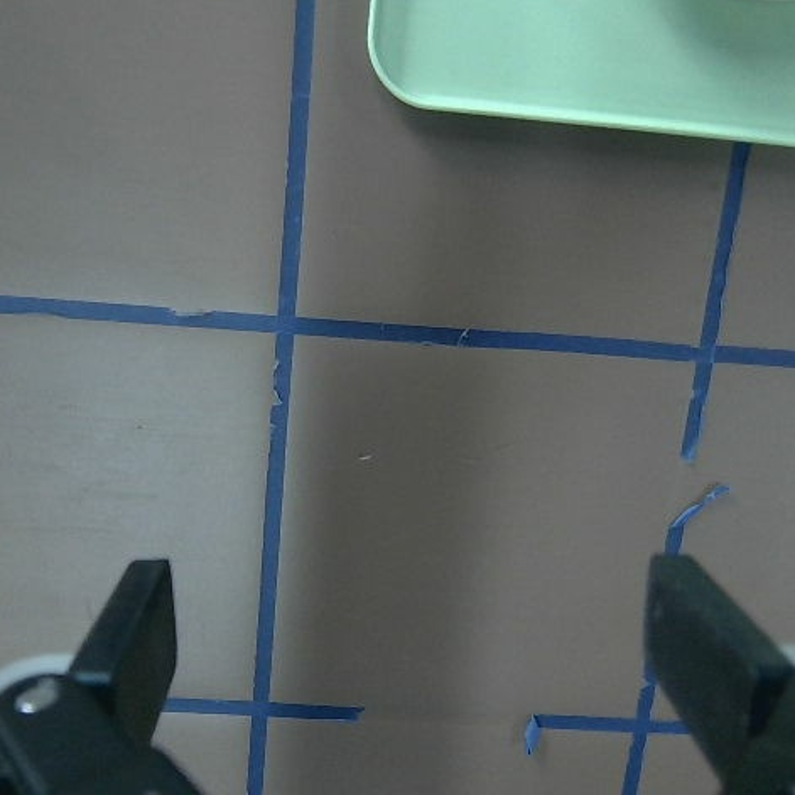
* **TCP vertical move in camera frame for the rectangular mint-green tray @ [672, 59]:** up
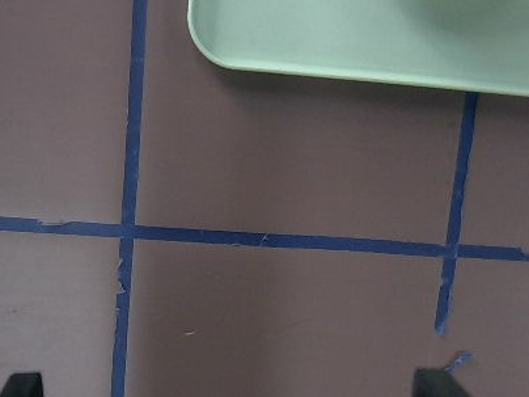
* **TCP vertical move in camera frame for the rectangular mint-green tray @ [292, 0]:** up
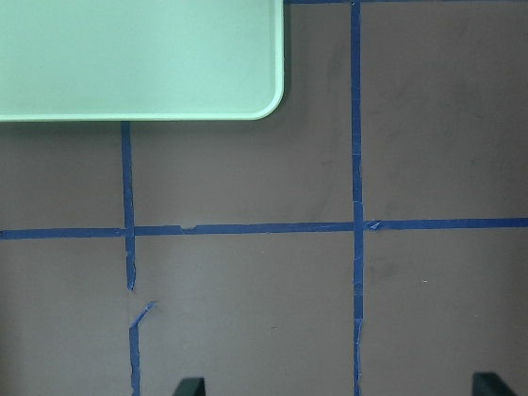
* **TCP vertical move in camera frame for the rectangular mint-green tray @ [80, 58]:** up
